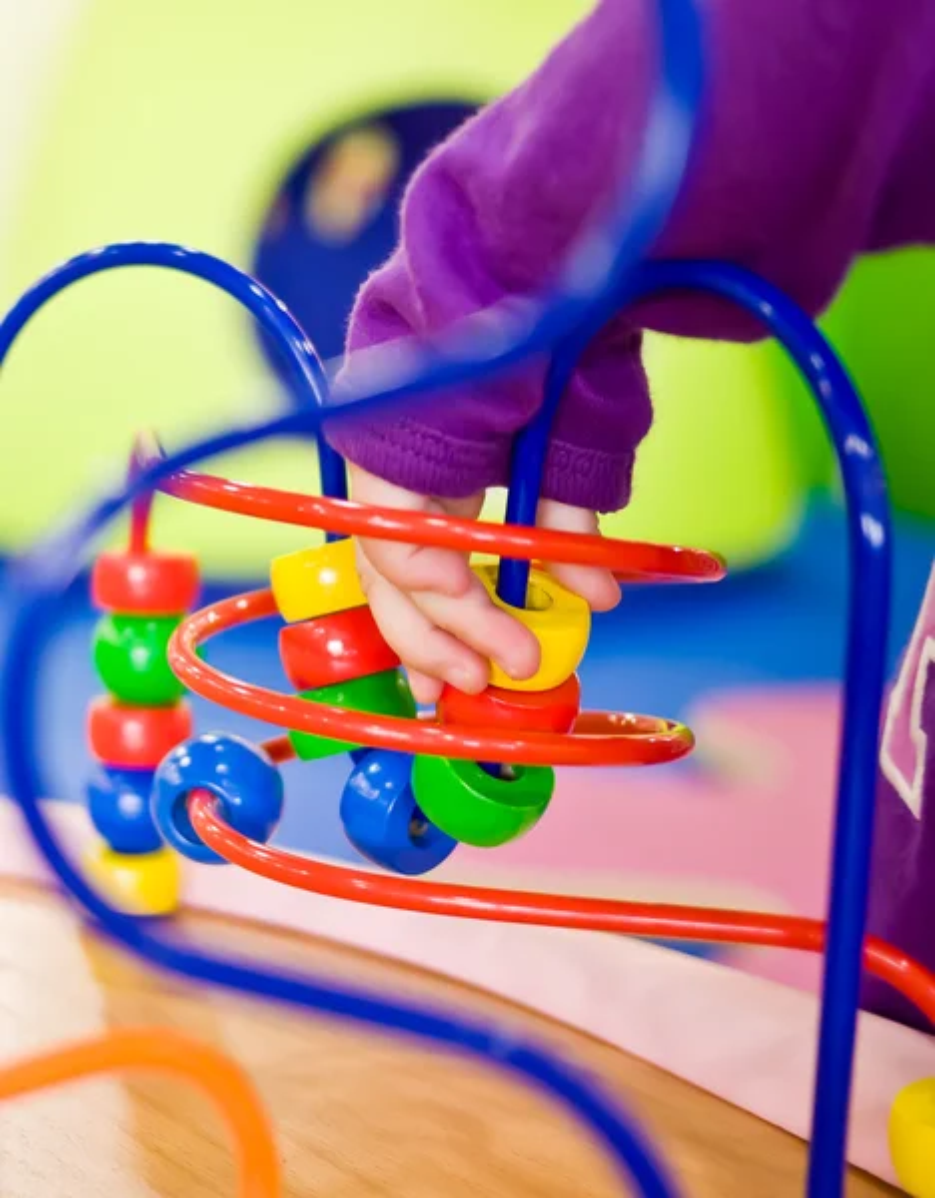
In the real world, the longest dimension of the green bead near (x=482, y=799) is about 1.1 inches.
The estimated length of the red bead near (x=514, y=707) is 1.1 inches.
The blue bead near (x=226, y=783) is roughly 1.2 inches across.
